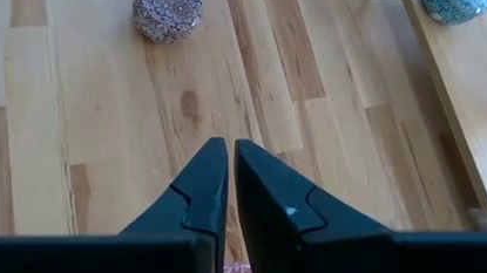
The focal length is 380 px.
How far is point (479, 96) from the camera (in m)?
0.419
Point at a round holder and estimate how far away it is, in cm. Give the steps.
Position in the image: (167, 16)
Edges: (135, 7), (202, 7)
Span in the image = 202 - 135 = 67 px
Actual span ~ 6.1 cm
Distance = focal length * actual span / span in the image = 380 * 6.1 / 67 = 34.6 cm
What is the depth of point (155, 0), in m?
0.337
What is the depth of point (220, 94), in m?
0.373
